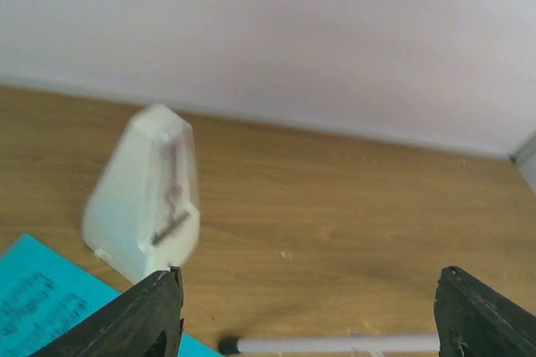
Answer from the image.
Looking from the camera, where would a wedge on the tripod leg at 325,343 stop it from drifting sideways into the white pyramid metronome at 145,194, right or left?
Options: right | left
left
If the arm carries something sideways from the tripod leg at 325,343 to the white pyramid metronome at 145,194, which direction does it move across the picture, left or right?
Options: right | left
left
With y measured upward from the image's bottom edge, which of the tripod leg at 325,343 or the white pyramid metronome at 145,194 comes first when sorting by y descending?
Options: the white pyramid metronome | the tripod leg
the white pyramid metronome
